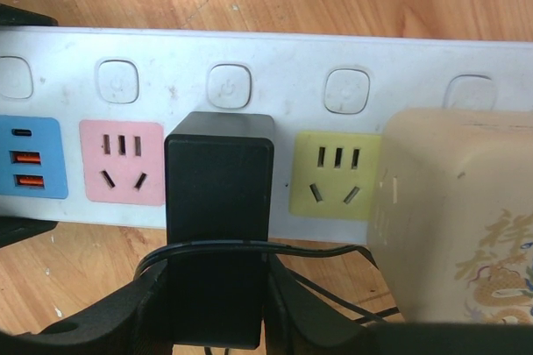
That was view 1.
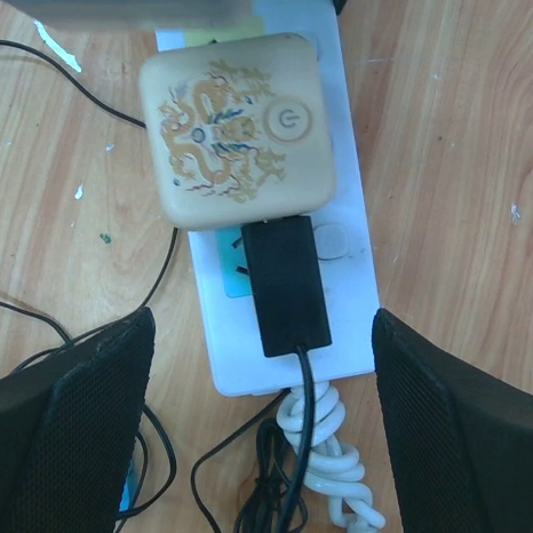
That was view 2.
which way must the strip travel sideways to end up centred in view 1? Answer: left
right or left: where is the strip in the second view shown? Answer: right
